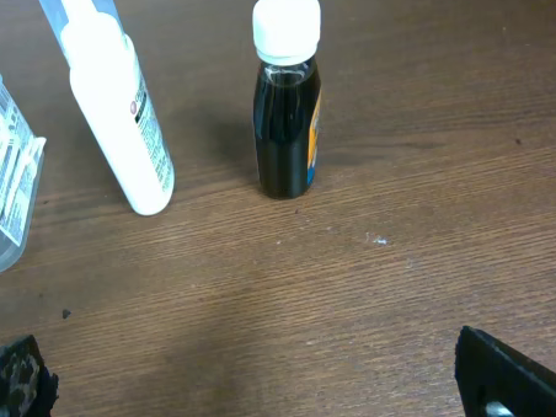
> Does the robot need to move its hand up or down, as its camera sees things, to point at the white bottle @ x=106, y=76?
up
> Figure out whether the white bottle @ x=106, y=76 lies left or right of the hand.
left
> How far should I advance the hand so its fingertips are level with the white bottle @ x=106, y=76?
11.9 cm
